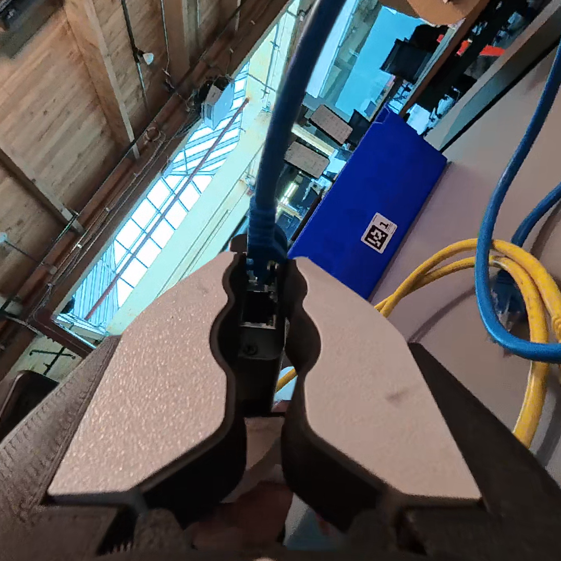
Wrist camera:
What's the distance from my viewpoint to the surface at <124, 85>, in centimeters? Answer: about 481.6 centimeters
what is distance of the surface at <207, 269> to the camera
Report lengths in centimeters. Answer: about 12.1 centimeters
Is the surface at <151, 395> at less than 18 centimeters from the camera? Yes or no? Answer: yes
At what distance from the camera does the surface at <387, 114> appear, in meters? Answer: about 0.507 meters
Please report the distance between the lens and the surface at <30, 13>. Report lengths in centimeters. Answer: about 315.5 centimeters
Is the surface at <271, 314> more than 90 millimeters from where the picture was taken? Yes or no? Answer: yes
